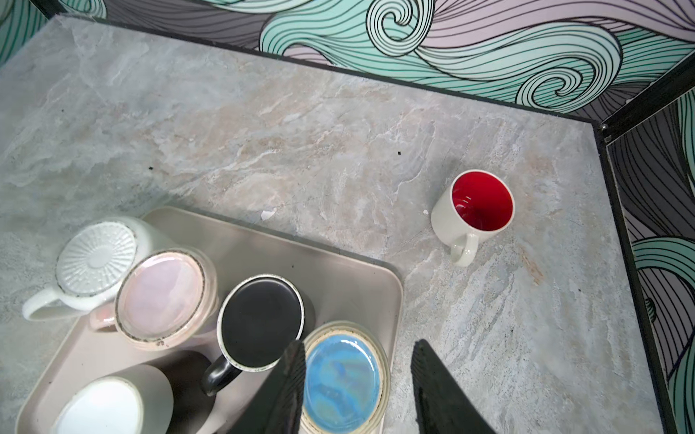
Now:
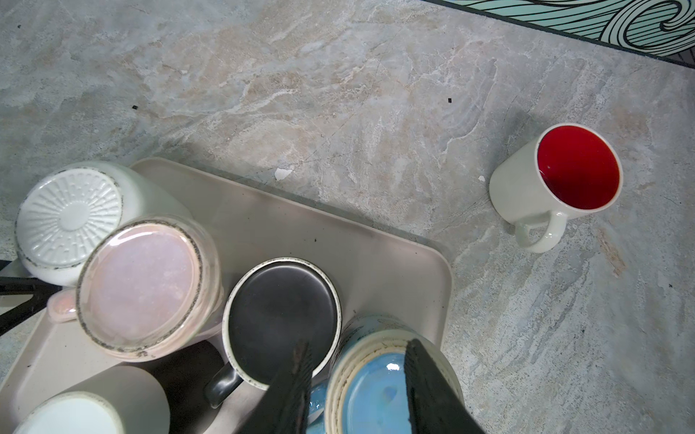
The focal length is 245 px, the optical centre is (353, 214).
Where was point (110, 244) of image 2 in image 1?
[141, 267]
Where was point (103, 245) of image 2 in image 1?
[136, 268]
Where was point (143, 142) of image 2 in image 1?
[156, 194]
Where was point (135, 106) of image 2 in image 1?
[151, 167]
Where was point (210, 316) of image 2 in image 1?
[207, 319]
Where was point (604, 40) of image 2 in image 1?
[518, 103]
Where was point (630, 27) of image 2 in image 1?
[534, 94]
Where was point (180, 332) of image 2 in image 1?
[187, 327]
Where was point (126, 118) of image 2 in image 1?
[143, 176]
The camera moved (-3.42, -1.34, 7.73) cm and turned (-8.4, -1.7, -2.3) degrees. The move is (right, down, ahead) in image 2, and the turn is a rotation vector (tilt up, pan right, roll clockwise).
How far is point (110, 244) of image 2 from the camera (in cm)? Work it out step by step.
Match in image 1: (141, 267)
Lens distortion: small
Corrected for the turn = (141, 267) rotated by (8.4, 1.7, 2.3) degrees = (156, 221)
Shift in x = 156 − 110 = 46 px
Pixels from centre = 156 − 353 = -197 px
Depth = (focal length × move right − pixels from centre × move ahead) / shift = (245 × (-3.42) − (-197) × 7.73) / 46 = (-837.9 − (-1522.81)) / 46 = 684.91 / 46 = 14.9 cm
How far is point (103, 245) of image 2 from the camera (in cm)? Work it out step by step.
Match in image 1: (136, 268)
Lens distortion: small
Corrected for the turn = (136, 268) rotated by (8.4, 1.7, 2.3) degrees = (151, 222)
Shift in x = 151 − 103 = 48 px
Pixels from centre = 151 − 353 = -202 px
Depth = (focal length × move right − pixels from centre × move ahead) / shift = (245 × (-3.42) − (-202) × 7.73) / 48 = (-837.9 − (-1561.46)) / 48 = 723.56 / 48 = 15.1 cm
